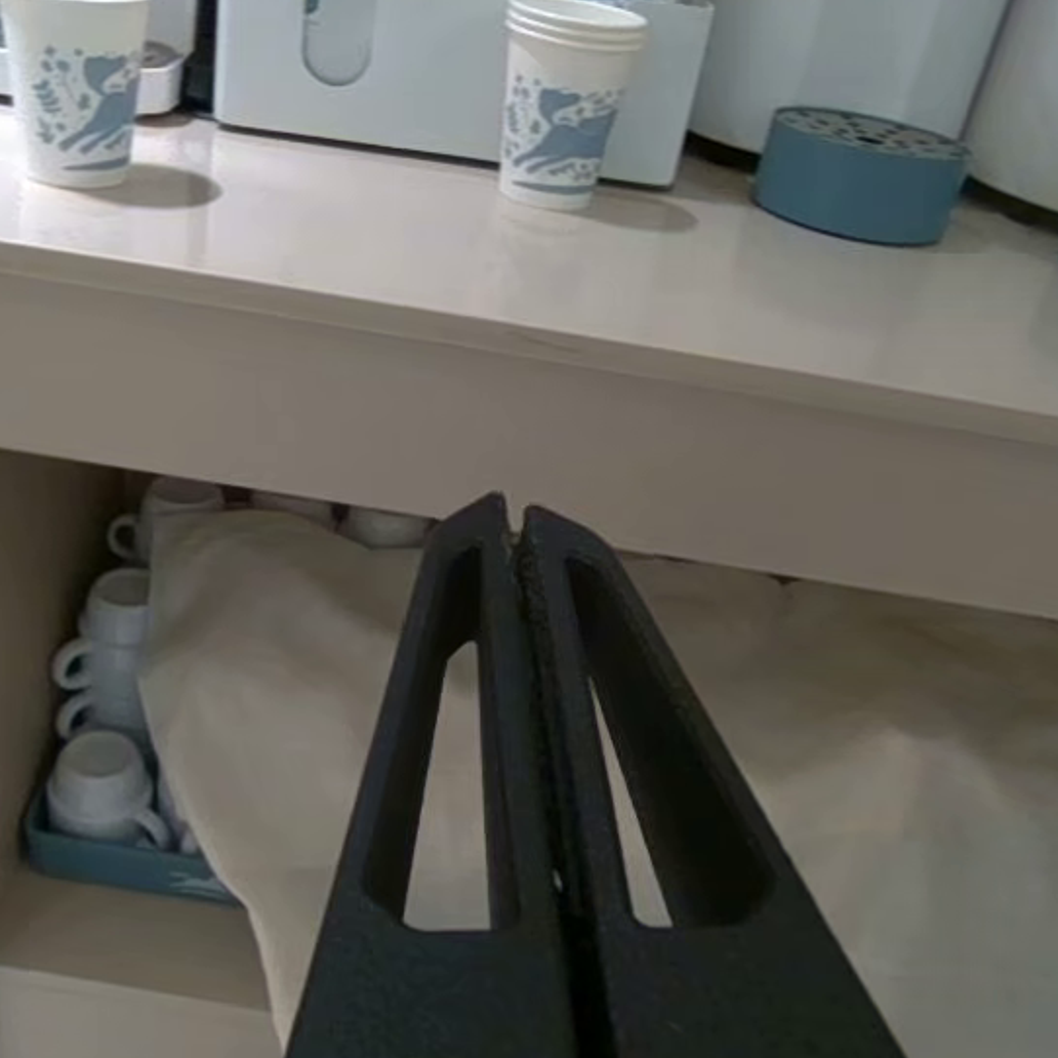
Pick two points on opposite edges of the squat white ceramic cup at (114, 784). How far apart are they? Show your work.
True span ≈ 7.4 cm
Edges: (108, 839), (120, 735)
Apparent span = √((120 − 108)² + (839 − 735)²) = 105 px
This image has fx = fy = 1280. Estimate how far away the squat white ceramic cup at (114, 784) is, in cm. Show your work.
Distance = focal length × true span ÷ apparent span = 1280 × 7.4 ÷ 105 = 90.2 cm
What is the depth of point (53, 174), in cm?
63.3
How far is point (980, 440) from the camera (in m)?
0.570
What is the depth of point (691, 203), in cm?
76.7
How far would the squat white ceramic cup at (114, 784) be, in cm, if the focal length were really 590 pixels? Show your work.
Distance = focal length × true span ÷ apparent span = 590 × 7.4 ÷ 105 = 41.6 cm
